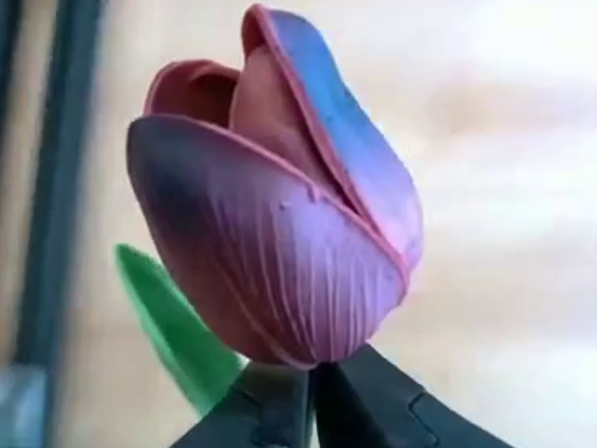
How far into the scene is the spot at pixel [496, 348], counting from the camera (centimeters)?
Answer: 24.6
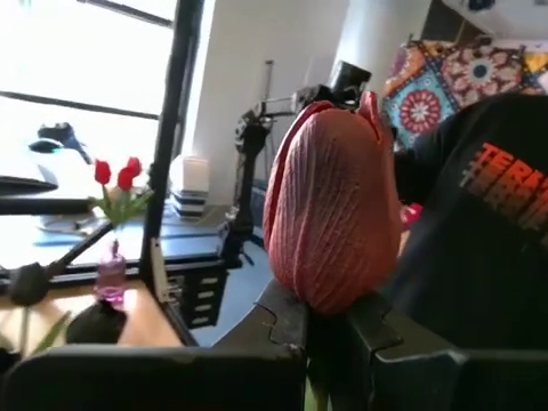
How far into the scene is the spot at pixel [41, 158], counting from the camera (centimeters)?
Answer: 136.8
